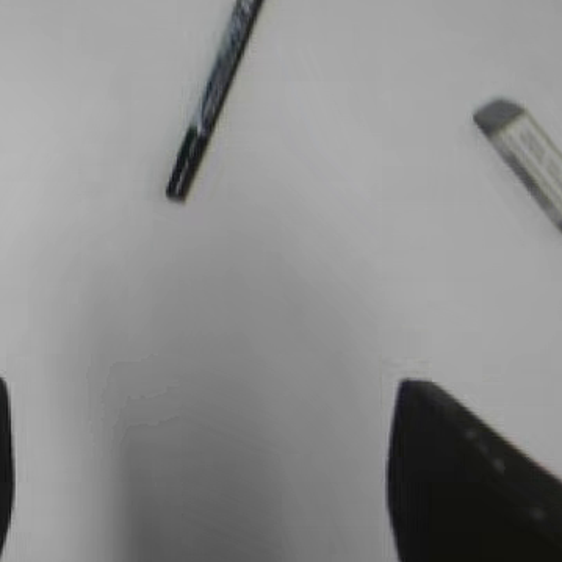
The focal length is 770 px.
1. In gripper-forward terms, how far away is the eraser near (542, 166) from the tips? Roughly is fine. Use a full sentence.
In the gripper's forward direction, the gap from the tips to the eraser near (542, 166) measures 7 inches.
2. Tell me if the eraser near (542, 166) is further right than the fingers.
Yep.
